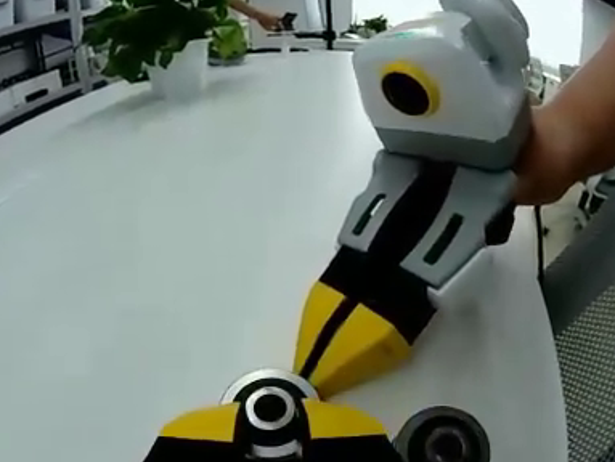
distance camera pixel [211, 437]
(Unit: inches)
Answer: Close to 3.0 in.
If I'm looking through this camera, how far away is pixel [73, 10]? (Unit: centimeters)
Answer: 148.7 cm or so.
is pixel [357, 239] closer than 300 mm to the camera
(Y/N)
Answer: Y
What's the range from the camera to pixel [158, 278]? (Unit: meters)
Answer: 0.206 m or so.
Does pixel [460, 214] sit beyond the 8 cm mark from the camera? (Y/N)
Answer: Y
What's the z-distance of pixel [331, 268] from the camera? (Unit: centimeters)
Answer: Pixel [331, 268] sits about 16.3 cm away.
